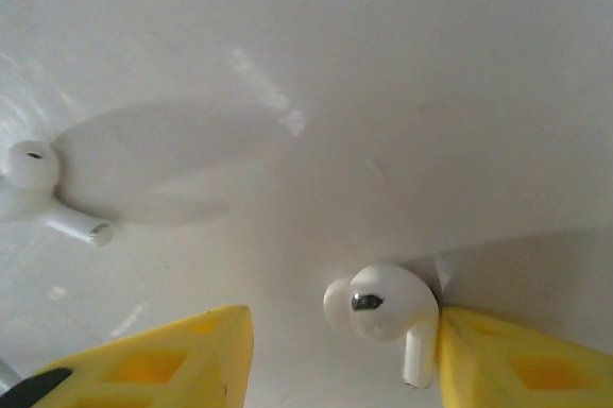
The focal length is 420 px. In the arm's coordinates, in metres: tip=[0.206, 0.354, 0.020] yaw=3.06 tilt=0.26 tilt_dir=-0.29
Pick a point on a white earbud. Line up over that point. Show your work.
White earbud: at (386, 303)
Going straight down, the gripper lands at: (348, 314)
Error right in the image ≈ 0.010 m
Error up in the image ≈ 0.013 m
Image right, in the arm's axes = (cos(yaw), sin(yaw)) = (cos(3.06), sin(3.06)) = (-0.997, 0.082)
Image up, in the arm's axes = (-sin(yaw), cos(yaw)) = (-0.082, -0.997)
Move = error right × image right + error up × image up = 0.010 × (-0.997, 0.082) + 0.013 × (-0.082, -0.997) = (-0.011, -0.012) m
Goal = tip + move = (0.206, 0.354) + (-0.011, -0.012) = (0.195, 0.342) m
Distance to move = √((-0.011)² + (-0.012)²) = 0.016 m
Lined up already (within 0.02 m)? 0.016 < 0.02, so yes
